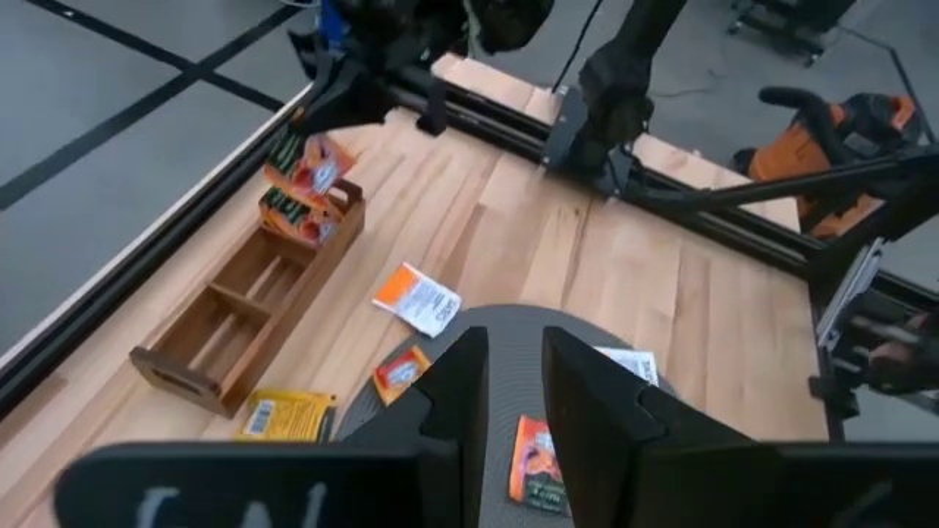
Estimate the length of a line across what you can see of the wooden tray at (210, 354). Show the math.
True size ≈ 24.3 cm
Edge pixels: (173, 392), (363, 200)
Apparent size = √((363 - 173)² + (392 - 200)²) = 270 px
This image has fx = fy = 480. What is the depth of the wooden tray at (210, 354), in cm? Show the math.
Distance = focal length × true size / apparent size = 480 × 24.3 / 270 = 43.2 cm
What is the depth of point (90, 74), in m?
1.72
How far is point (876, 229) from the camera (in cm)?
58.9
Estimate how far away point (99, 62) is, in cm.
175.9
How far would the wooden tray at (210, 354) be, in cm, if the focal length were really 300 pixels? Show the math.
Distance = focal length × true size / apparent size = 300 × 24.3 / 270 = 27.0 cm
